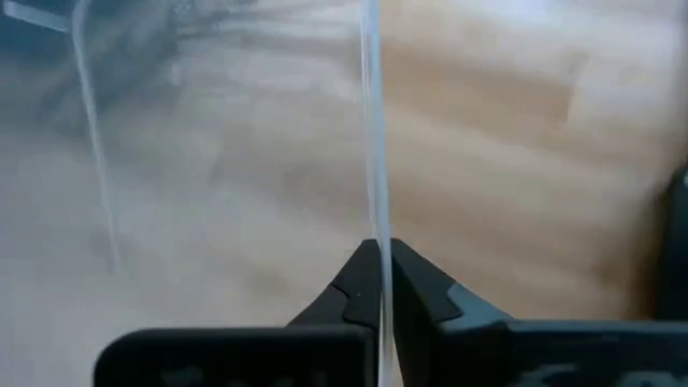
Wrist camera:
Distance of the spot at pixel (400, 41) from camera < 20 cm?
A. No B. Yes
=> A
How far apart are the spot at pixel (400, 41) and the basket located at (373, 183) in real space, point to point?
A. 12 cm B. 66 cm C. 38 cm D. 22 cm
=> A
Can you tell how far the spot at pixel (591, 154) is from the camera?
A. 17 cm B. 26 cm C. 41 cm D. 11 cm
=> B
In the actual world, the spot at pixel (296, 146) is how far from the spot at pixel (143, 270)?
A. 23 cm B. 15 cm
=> B
